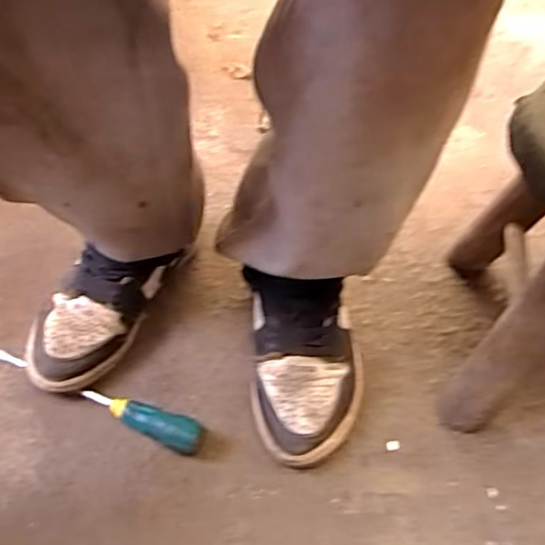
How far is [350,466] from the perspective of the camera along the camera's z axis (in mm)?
551

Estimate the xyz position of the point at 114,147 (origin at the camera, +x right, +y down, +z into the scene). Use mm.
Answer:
(-110, -86, 403)

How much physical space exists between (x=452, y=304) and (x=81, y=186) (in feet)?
1.447

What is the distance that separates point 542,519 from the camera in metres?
0.526

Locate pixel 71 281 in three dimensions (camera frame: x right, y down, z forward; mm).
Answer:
(-212, 9, 605)

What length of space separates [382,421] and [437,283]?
0.196m

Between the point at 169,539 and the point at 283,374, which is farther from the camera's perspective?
the point at 283,374

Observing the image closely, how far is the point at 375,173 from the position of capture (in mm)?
378

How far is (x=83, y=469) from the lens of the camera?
527 mm

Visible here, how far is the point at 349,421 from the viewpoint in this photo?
0.564 metres

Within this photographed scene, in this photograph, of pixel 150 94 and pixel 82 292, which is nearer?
pixel 150 94

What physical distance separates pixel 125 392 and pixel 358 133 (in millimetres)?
360

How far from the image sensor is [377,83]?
1.052ft

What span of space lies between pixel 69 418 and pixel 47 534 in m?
0.113

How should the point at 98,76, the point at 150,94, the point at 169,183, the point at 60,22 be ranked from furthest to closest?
the point at 169,183 → the point at 150,94 → the point at 98,76 → the point at 60,22

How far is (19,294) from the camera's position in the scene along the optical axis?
0.639m

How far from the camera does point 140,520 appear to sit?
1.632 ft

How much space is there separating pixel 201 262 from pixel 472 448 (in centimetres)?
35.3

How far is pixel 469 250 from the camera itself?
70.7 centimetres

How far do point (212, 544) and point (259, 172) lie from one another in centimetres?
31.8

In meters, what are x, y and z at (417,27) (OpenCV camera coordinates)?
(0.067, -0.115, 0.289)

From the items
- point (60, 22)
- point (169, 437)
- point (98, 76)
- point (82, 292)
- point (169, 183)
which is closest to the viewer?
point (60, 22)

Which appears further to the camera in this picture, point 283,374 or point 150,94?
point 283,374
